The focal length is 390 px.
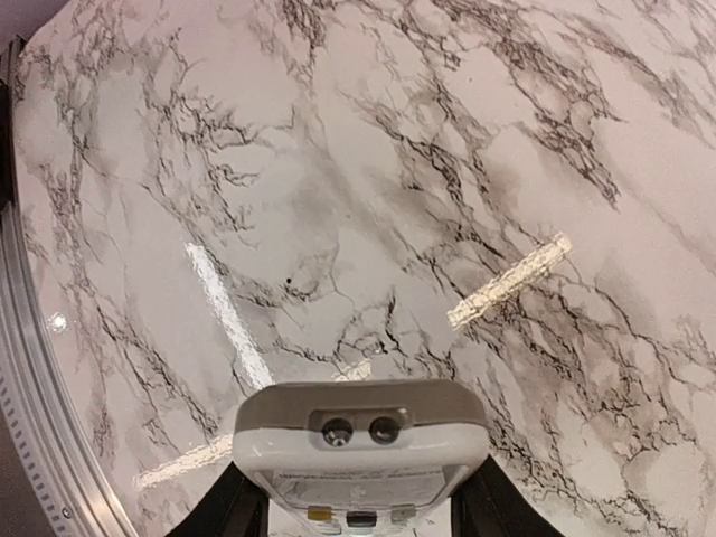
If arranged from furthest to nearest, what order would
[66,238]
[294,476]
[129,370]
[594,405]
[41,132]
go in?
[41,132]
[66,238]
[129,370]
[594,405]
[294,476]

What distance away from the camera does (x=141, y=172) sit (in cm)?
24.1

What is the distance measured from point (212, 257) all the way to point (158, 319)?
55 mm

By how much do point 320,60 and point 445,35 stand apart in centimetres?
8.2

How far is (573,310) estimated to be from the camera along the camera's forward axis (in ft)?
0.57

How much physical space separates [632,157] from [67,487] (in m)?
0.47

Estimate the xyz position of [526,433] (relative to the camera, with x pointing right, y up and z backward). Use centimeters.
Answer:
(9.1, -8.6, -17.2)

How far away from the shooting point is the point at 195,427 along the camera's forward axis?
0.21 meters

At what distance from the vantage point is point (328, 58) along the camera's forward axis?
0.22 meters

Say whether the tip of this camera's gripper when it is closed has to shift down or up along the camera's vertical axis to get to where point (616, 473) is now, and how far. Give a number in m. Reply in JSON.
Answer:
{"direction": "down", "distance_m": 0.064}

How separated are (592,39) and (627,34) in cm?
3.3

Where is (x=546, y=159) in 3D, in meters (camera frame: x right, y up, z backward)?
(0.108, 0.058, -0.187)

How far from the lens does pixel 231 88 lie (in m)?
0.23

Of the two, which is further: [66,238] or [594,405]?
[66,238]

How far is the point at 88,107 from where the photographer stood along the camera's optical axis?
26.8 cm

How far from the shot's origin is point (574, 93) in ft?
0.61

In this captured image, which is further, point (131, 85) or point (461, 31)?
point (131, 85)

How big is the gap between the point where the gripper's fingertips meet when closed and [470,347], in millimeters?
108

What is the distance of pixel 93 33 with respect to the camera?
0.29 meters

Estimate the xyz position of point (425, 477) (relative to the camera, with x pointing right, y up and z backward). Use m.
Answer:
(0.014, -0.040, -0.064)

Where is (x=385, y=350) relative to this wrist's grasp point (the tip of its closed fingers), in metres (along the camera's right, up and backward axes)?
(0.016, 0.008, -0.098)

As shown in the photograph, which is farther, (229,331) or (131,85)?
(131,85)

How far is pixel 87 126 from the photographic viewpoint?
0.865 feet

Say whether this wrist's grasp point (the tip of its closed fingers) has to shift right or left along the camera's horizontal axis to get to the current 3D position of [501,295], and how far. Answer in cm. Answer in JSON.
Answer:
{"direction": "right", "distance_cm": 7.4}

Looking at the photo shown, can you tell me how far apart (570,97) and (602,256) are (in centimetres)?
9.5

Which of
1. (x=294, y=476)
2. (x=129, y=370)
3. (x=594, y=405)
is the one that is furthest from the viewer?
(x=129, y=370)

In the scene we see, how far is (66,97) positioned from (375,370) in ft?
1.22
